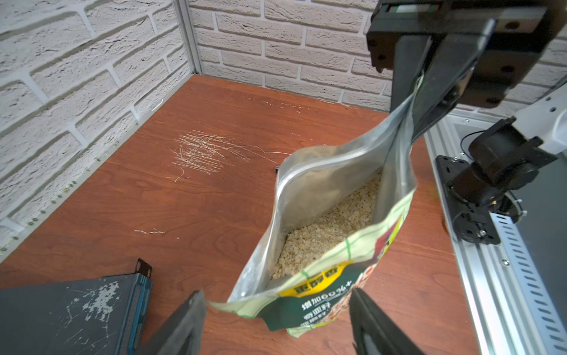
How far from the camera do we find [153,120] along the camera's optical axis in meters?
0.518

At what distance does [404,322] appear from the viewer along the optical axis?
0.933 ft

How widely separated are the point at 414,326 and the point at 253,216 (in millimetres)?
288

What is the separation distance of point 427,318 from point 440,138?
1.442 feet

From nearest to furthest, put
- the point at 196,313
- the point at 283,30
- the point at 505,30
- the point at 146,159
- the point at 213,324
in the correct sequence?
the point at 196,313
the point at 505,30
the point at 213,324
the point at 146,159
the point at 283,30

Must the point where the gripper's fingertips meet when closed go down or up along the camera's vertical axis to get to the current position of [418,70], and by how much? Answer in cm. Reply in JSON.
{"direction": "up", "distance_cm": 12.1}

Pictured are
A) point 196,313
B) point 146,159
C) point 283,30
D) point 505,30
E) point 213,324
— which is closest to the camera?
point 196,313

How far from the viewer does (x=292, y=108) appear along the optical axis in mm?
573

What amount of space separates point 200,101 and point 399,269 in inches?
23.99

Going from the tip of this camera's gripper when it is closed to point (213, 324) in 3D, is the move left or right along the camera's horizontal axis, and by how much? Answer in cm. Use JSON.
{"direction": "left", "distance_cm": 9.1}

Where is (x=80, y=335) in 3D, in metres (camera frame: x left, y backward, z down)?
(0.227, -0.225, 0.162)

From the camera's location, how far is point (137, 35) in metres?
0.472

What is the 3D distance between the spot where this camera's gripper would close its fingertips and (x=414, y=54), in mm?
167

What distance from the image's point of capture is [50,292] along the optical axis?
0.248 metres

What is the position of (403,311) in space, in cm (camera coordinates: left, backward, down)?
(-18.3, -29.2, 17.7)

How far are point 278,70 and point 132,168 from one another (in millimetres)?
490

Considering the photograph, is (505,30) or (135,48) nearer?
(505,30)

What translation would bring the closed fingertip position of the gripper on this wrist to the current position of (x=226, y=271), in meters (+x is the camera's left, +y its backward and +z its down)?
(0.082, -0.217, 0.079)

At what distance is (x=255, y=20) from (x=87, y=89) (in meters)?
0.434

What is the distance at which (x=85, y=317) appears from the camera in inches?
9.27

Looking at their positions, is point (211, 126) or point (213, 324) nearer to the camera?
point (213, 324)

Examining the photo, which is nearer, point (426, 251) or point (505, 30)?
point (505, 30)

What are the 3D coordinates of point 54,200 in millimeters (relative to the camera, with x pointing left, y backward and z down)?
(420, -370, 30)

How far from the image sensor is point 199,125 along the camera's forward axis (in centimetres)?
51.1

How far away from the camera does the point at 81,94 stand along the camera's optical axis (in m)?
0.387

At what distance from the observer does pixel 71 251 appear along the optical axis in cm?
32.1

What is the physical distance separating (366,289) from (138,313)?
0.313 metres
